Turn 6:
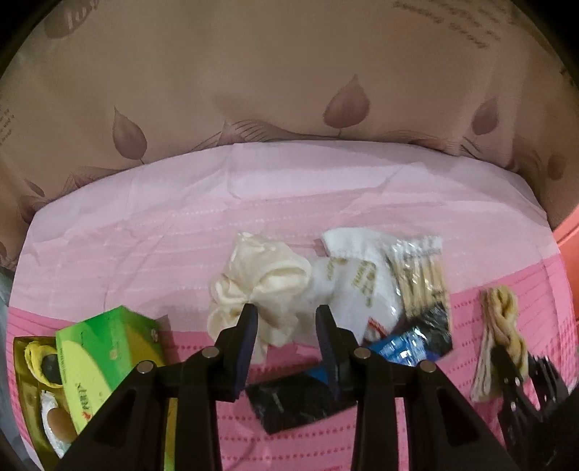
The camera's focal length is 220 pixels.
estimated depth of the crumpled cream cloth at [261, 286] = 0.12 metres
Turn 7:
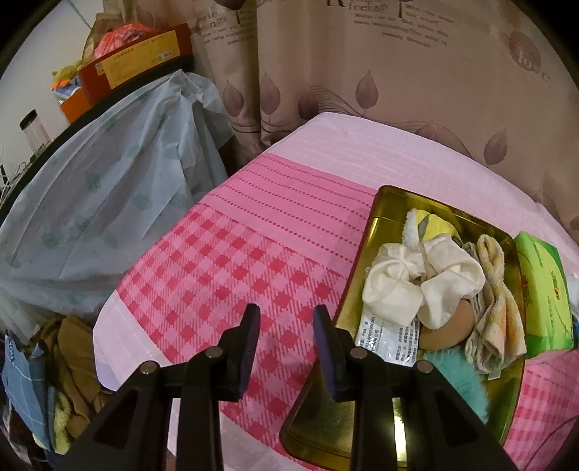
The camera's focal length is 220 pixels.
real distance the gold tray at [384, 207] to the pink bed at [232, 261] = 0.17 metres
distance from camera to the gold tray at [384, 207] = 0.22 metres
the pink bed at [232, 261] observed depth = 0.22 metres
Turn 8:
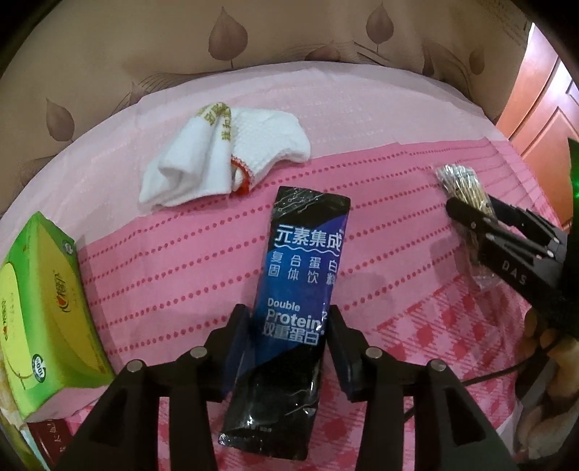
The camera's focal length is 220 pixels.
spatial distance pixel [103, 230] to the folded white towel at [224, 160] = 0.13 metres
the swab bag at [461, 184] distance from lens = 0.15 metres
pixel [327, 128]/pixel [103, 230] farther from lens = pixel [327, 128]
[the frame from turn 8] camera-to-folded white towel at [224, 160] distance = 0.12 metres
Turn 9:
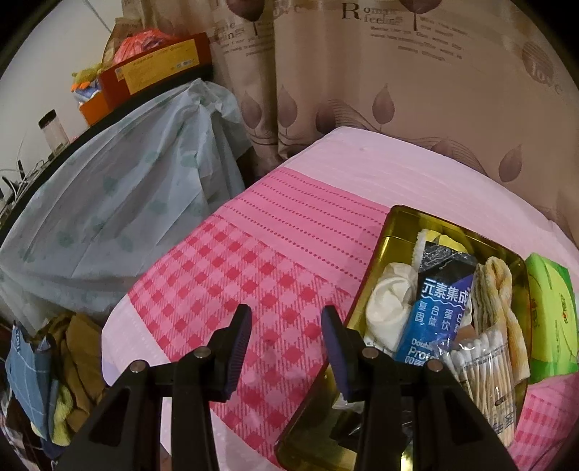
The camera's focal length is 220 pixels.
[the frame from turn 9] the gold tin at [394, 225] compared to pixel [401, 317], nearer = pixel [401, 317]
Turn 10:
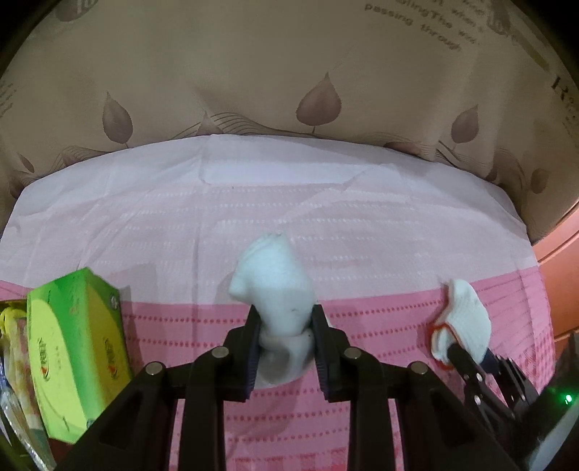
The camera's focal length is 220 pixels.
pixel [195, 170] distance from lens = 0.23 metres
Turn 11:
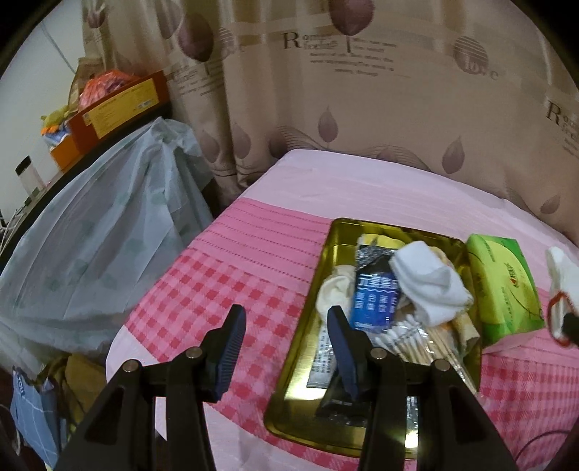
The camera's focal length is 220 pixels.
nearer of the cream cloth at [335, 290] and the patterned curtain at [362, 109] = the cream cloth
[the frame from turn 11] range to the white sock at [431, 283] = 0.14 metres
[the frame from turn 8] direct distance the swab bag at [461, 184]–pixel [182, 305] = 0.24 metres
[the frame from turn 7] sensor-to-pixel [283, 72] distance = 0.32 metres
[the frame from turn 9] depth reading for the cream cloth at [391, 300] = 0.15 metres
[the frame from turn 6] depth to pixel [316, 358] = 0.16 metres
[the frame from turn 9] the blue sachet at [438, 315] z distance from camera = 0.12 metres
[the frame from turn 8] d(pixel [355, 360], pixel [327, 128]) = 0.19 metres
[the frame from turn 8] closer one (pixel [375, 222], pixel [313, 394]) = pixel [313, 394]
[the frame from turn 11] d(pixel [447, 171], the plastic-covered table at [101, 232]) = 0.90 metres
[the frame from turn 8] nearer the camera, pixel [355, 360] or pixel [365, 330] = pixel [355, 360]
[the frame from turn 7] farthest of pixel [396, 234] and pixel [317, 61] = pixel [317, 61]
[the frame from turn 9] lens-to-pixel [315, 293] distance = 0.21 metres
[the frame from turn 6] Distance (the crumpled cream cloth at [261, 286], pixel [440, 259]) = 0.15 metres
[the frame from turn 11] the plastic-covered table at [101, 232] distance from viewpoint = 0.48 metres
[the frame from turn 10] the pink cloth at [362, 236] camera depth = 0.21 metres
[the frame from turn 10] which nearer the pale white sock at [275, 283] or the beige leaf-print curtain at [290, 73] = the pale white sock
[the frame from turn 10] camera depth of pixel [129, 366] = 0.13 metres
